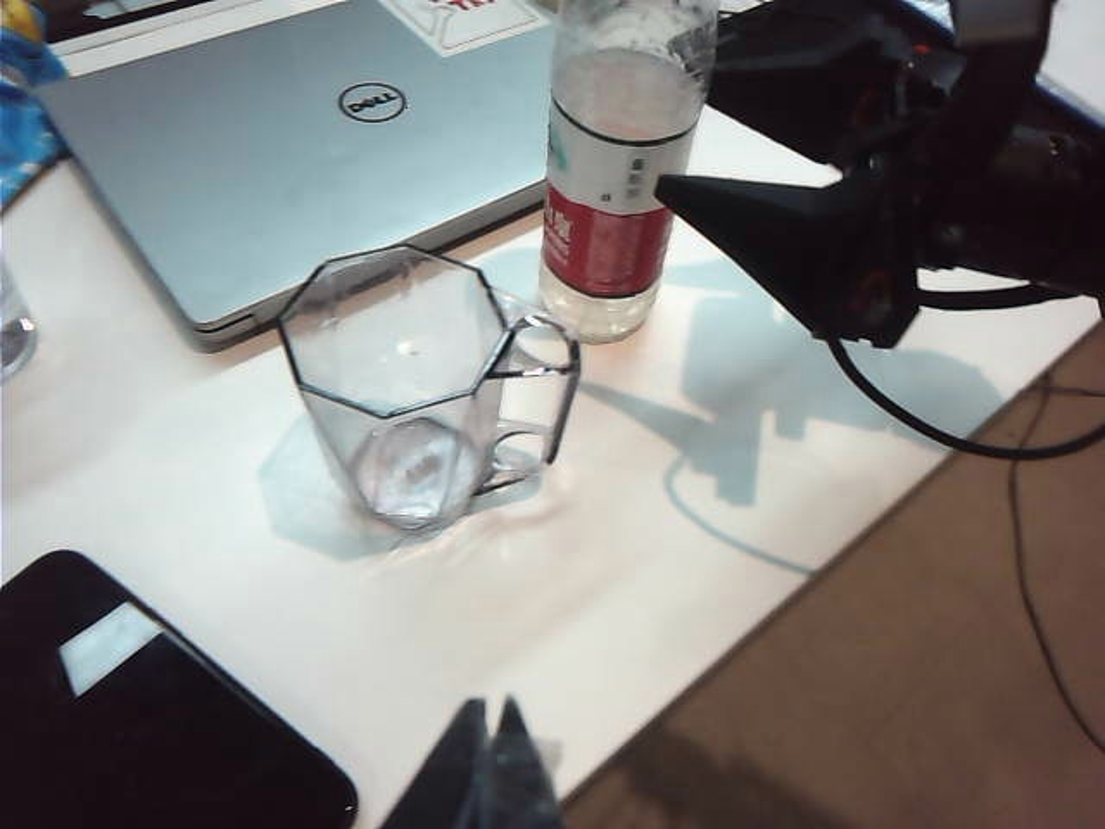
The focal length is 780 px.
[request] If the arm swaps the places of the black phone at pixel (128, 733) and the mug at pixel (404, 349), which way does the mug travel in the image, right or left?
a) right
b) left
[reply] b)
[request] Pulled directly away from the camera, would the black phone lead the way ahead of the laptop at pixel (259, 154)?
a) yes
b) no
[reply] b)
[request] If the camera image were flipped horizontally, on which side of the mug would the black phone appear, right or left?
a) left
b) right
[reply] b)
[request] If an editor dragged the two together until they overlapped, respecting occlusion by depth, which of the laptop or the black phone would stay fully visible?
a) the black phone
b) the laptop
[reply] a)
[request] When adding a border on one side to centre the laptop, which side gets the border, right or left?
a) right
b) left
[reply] b)
